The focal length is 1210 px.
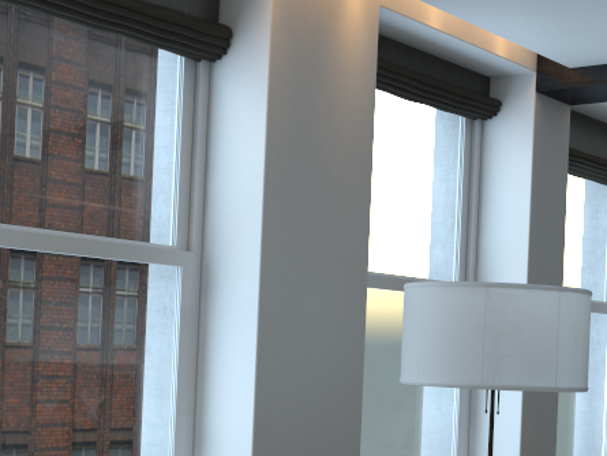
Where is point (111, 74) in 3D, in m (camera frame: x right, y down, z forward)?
(-0.73, -0.58, 4.75)

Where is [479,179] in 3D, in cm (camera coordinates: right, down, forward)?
(97, -27, 666)

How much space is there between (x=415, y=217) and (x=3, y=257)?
2544mm

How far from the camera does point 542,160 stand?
6.53 meters

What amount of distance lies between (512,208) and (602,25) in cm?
129

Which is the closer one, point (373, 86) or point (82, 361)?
point (82, 361)

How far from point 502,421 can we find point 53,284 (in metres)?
2.88

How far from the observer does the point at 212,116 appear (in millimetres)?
5068

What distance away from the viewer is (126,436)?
4.69 meters

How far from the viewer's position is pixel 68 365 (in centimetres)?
449

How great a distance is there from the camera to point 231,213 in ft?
16.2

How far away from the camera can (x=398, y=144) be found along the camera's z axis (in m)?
6.17

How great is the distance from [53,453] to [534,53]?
344 centimetres

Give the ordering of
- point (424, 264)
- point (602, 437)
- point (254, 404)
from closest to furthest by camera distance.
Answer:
point (254, 404), point (424, 264), point (602, 437)

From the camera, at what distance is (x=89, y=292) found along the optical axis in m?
4.58

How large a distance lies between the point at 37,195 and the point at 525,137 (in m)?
2.98

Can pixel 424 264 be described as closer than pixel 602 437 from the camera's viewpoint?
Yes

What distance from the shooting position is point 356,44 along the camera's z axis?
17.4 ft

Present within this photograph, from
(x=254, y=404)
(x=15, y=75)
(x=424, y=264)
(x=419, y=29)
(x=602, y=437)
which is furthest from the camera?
(x=602, y=437)

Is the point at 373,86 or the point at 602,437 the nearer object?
the point at 373,86

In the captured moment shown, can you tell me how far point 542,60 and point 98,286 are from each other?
2980 millimetres

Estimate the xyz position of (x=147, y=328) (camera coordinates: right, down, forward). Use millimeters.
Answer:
(-610, 396, 4793)

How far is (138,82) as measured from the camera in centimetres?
486
